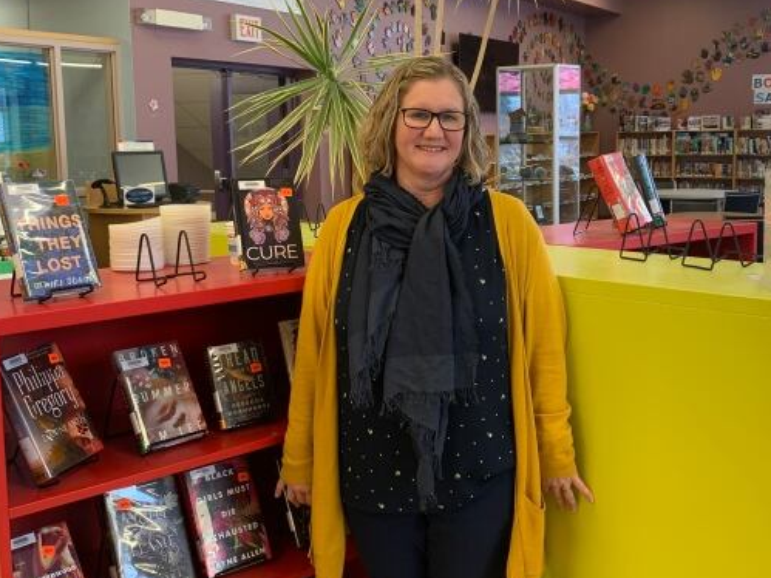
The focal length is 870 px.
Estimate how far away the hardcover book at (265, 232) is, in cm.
198.5
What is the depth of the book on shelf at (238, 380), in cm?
202.3
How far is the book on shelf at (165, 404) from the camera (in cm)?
187.9
